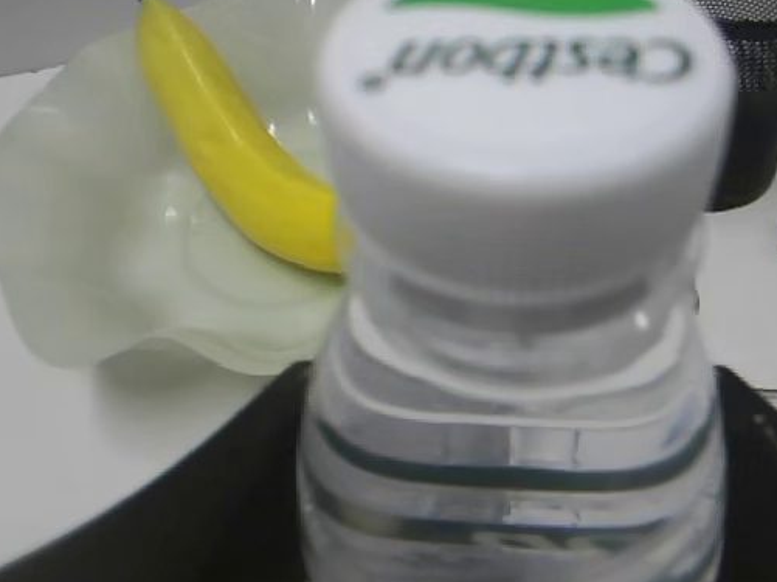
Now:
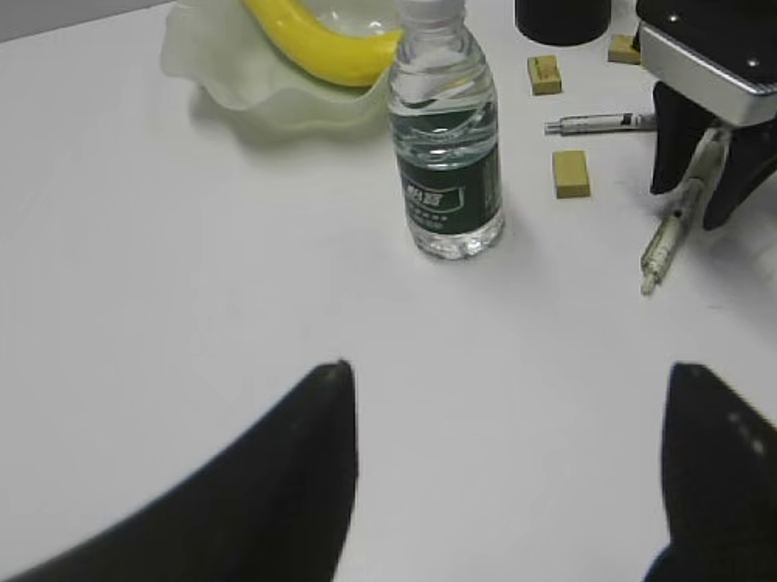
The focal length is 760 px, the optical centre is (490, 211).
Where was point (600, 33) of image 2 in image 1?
[763, 191]
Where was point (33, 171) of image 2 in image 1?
out of view
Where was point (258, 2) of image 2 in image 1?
[174, 101]
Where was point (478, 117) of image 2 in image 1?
out of view
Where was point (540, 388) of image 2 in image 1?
out of view
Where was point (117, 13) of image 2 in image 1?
out of view
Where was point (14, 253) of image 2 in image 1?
out of view
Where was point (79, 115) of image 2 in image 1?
out of view
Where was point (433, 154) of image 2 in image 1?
out of view
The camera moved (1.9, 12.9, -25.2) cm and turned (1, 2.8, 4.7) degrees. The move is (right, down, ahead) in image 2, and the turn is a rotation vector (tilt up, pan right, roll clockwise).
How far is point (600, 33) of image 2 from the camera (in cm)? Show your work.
Match in image 1: (763, 191)
Lens distortion: small
Corrected for the turn = (763, 191) rotated by (-1, -2.8, -4.7) degrees = (720, 184)
Disparity in y = 184 − 33 = 151 px
Pixels from centre = 184 − 211 = -27 px
Depth = (focal length × move down − pixels from centre × move ahead) / disparity = (760 × 12.9 − (-27) × (-25.2)) / 151 = (9804 − 680.4) / 151 = 9123.6 / 151 = 60.4 cm
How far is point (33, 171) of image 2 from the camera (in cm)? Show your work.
Match in image 1: out of view, so can't triangulate
Depth ≈ 52.5 cm
